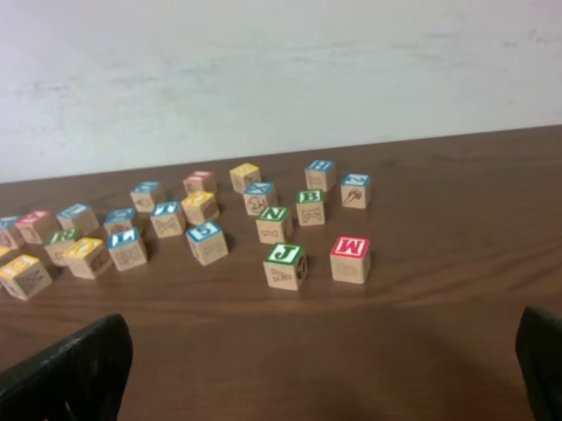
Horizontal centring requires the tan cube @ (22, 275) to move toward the right.
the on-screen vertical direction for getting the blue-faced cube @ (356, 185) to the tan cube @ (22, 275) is down
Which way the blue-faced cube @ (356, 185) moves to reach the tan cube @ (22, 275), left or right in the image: left.
